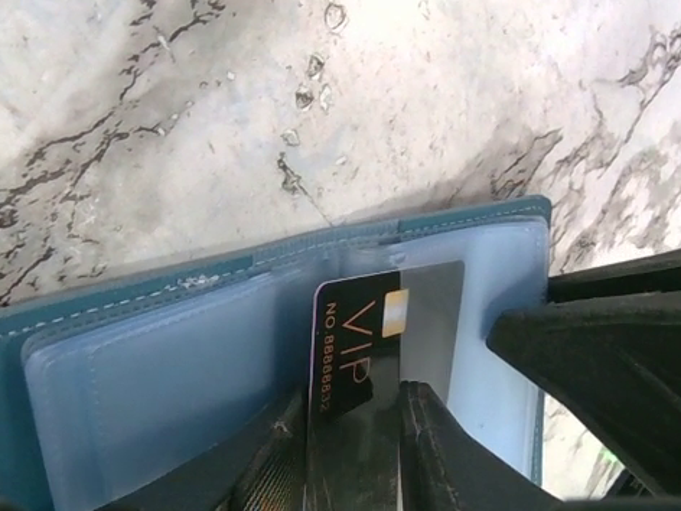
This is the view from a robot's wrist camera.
sideways offset the credit card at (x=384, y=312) vs gripper
From here, 0.8 cm to the right.
